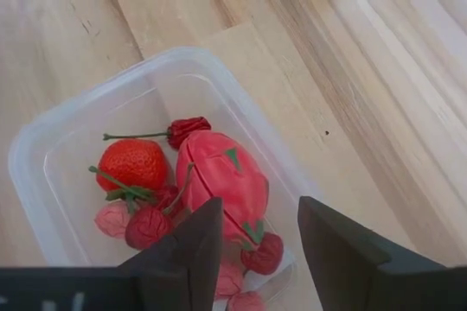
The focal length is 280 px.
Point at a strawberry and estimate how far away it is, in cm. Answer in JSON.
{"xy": [260, 260], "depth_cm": 15.7}
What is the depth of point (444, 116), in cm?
21.5
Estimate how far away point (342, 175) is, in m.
0.20
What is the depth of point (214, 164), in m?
0.15
